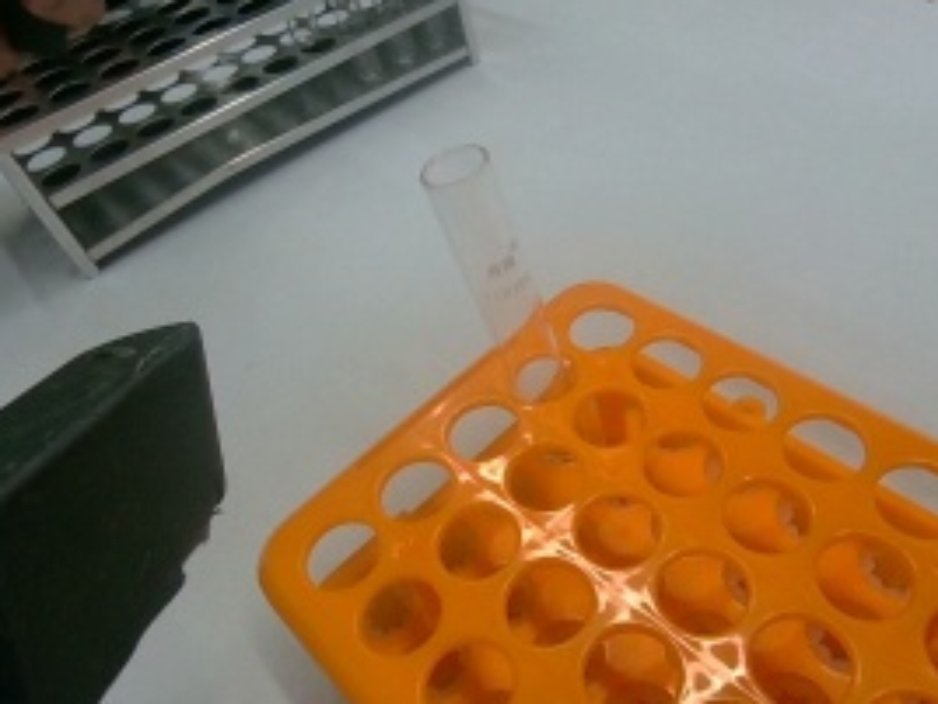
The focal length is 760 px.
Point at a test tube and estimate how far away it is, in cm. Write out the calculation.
Position in the image: (460, 183)
Edges: (470, 283), (522, 263)
Size in the image = sqrt((522 - 470)**2 + (283 - 263)**2) = 56 px
Actual size ~ 1.2 cm
Distance from the camera = focal length * actual size / size in the image = 760 * 1.2 / 56 = 16.3 cm
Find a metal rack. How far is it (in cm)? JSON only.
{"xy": [271, 47], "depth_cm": 38.7}
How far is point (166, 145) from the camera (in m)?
0.35
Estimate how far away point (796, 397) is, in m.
0.18
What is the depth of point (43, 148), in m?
0.34
